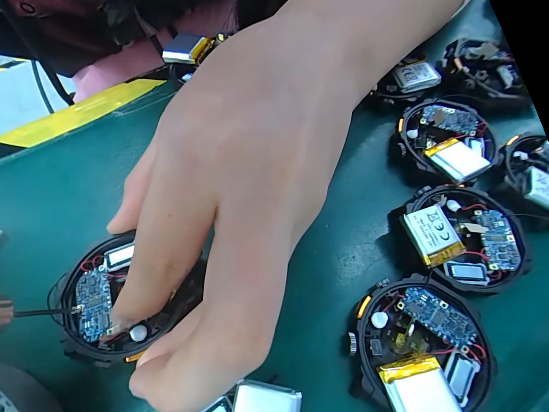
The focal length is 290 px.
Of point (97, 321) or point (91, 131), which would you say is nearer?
point (97, 321)

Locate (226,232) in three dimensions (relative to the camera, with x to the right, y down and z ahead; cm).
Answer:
(-1.2, 0.7, 7.3)

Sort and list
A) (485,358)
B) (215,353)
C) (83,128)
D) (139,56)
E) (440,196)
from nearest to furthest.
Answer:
(215,353) < (485,358) < (440,196) < (83,128) < (139,56)

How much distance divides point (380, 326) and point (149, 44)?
1.066ft

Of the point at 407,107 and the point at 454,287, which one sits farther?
the point at 407,107

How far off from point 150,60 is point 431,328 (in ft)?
1.077

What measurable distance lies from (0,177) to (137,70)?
19.4cm

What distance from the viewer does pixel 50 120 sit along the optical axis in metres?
0.157

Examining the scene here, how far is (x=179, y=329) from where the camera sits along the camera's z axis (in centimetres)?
9.3

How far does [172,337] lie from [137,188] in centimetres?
5.7

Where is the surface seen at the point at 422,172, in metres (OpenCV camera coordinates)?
(0.072, -0.016, 0.140)

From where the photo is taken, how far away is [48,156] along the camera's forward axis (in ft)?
0.499

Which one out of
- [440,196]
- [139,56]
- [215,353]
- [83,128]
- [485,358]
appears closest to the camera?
[215,353]

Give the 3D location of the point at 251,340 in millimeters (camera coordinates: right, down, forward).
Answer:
(-5, 29, 61)

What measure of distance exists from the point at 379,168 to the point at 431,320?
0.253 feet

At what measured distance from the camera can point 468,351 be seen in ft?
0.344

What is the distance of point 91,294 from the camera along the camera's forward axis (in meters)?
0.113

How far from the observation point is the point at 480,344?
0.341 feet

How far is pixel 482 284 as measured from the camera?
0.385 ft

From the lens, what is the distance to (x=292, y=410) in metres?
0.091

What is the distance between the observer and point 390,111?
0.158m

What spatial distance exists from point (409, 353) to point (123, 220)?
4.86 inches
